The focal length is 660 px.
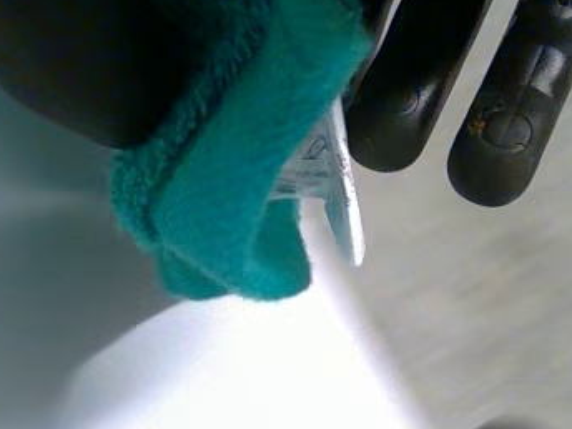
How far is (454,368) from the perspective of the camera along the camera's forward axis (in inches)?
23.16

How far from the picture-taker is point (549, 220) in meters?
0.545

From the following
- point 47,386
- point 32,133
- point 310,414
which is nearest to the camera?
point 47,386

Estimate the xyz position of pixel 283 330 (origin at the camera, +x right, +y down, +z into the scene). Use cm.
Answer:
(-0.2, 8.2, 47.1)

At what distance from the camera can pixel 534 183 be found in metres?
0.544

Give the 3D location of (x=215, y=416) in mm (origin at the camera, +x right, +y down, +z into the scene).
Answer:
(-37, 105, 346)

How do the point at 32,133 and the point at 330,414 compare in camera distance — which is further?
the point at 330,414

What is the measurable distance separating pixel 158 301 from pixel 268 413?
0.328 feet

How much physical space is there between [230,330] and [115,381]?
4.69 inches

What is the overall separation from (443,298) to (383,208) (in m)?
0.095

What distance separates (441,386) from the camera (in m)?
0.594

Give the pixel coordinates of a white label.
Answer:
[333, 183]

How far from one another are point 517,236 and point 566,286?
57 millimetres

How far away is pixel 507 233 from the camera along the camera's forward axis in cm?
55.7

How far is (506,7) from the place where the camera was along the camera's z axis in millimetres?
518

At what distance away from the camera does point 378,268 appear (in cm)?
59.7

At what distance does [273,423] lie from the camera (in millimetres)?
394

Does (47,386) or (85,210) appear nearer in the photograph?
(47,386)
